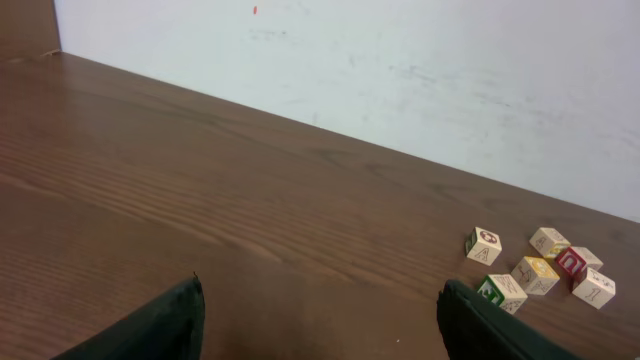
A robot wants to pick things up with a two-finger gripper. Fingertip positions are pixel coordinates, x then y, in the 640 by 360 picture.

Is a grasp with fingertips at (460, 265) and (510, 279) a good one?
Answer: No

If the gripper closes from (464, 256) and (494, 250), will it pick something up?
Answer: Yes

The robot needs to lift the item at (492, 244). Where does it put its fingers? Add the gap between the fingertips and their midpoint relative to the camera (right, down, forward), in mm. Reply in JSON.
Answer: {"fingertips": [[466, 229], [492, 276]], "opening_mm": 79, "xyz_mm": [193, 88, 401]}

